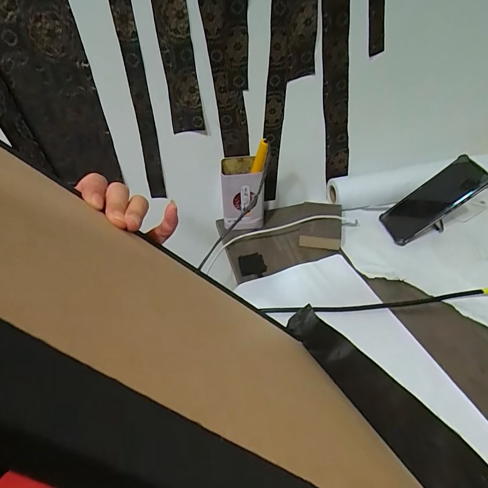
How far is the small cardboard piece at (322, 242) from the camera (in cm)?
59.8
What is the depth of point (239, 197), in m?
0.59
